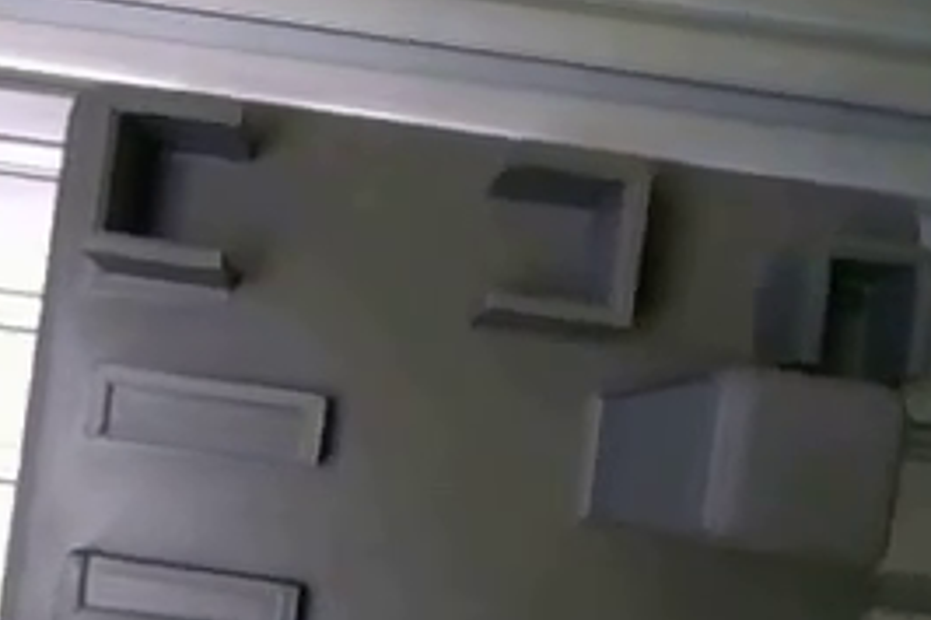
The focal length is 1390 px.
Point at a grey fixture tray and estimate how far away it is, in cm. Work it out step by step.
Pixel: (341, 593)
Edge pixels: (22, 482), (867, 605)
Span in the image = √((867 − 22)² + (605 − 482)²) = 854 px
True span ≈ 21.6 cm
Distance from the camera = focal length × true span / span in the image = 1390 × 21.6 / 854 = 35.2 cm
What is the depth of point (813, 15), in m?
0.351
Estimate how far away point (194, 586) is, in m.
0.343
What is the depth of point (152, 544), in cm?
34.8
